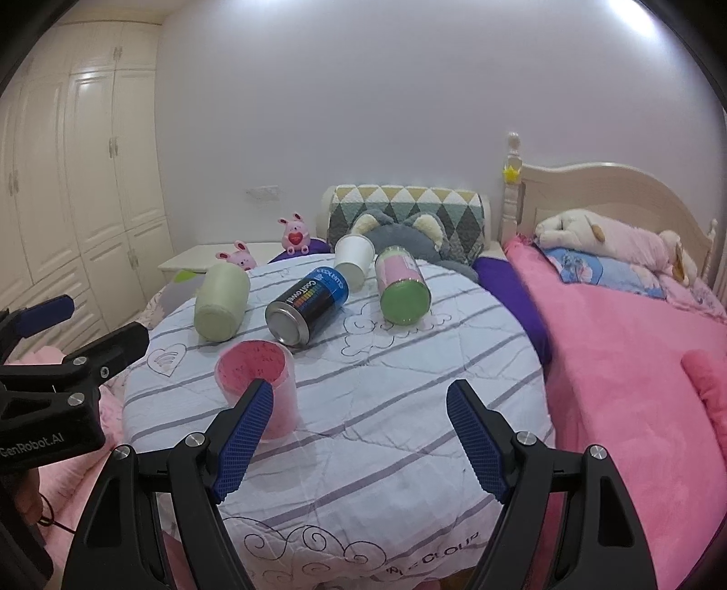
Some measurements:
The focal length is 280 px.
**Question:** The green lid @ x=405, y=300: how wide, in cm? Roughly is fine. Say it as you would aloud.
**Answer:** Six centimetres.

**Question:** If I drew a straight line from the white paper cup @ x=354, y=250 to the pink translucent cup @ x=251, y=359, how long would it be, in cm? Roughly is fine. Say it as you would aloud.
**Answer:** Twenty-eight centimetres.

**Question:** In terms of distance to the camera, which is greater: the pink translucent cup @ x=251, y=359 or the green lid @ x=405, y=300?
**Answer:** The green lid.

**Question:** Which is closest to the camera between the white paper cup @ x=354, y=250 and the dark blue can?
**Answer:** The dark blue can.

